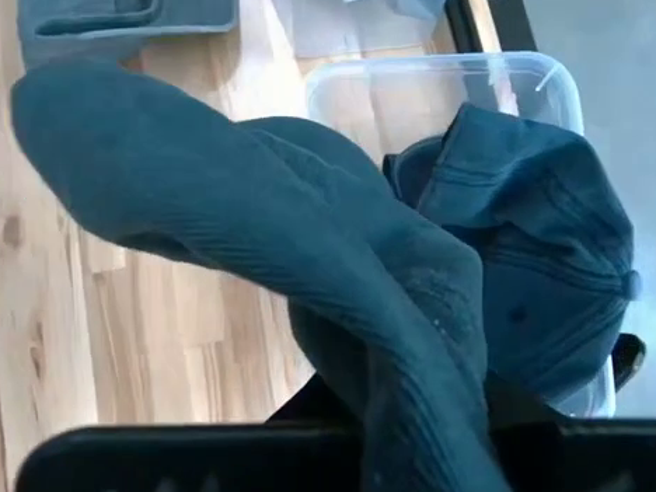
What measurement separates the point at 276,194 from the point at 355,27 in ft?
1.32

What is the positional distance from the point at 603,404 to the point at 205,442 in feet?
1.00

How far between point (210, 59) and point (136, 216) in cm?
45.4

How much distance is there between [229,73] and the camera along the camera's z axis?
47.5 cm

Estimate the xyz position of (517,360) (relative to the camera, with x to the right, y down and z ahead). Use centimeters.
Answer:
(11.9, 7.2, 27.6)

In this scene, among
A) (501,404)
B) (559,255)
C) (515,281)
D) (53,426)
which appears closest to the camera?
(501,404)

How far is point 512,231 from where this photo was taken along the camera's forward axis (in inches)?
11.35

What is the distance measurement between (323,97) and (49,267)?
0.33 m

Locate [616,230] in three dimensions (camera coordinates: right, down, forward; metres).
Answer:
(0.156, -0.008, 0.237)

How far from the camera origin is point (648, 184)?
125.3cm

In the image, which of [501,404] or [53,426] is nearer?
[501,404]

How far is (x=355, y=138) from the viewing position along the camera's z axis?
453 millimetres

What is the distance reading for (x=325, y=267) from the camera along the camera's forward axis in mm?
73

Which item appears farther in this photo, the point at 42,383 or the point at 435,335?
the point at 42,383

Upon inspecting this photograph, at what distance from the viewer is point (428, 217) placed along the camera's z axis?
28.4 cm

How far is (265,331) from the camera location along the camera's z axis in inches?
16.95

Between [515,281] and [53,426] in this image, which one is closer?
[515,281]

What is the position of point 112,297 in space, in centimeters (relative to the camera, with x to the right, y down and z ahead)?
(-20.7, 5.0, 44.6)

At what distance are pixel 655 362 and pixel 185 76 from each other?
1.32 metres

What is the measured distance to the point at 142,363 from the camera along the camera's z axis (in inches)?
17.08

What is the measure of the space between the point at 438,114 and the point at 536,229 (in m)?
0.23

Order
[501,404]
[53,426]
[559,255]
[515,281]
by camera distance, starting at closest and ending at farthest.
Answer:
[501,404], [559,255], [515,281], [53,426]

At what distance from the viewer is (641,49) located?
1.34m
